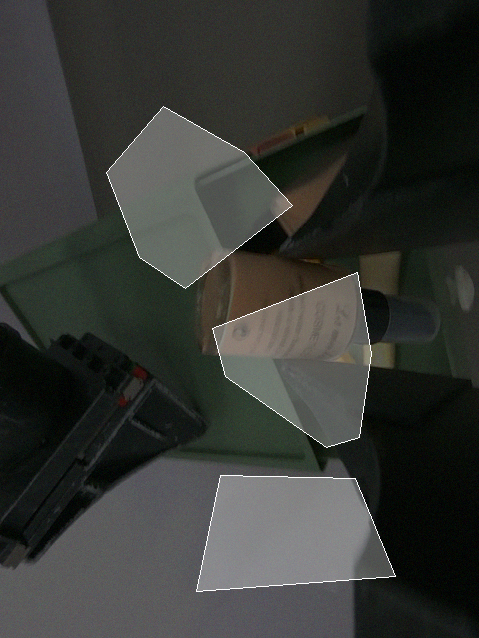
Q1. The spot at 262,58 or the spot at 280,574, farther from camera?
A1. The spot at 280,574.

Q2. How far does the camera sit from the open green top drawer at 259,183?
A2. Approx. 21.4 cm.

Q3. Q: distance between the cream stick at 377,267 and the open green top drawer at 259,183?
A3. Approx. 8.0 cm.

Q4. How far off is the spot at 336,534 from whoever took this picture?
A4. Approx. 45.2 cm.

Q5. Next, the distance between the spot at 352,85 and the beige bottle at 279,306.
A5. Approx. 27.3 cm.

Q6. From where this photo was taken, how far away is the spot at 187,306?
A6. Approx. 21.9 cm.

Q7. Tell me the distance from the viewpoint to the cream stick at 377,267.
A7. Approx. 21.7 cm.

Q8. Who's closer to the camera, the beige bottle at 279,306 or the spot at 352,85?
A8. The beige bottle at 279,306.

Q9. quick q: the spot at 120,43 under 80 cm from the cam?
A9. Yep.

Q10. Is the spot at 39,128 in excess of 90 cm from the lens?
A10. Nope.

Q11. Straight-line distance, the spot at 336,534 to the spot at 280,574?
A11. Approx. 8.0 cm.

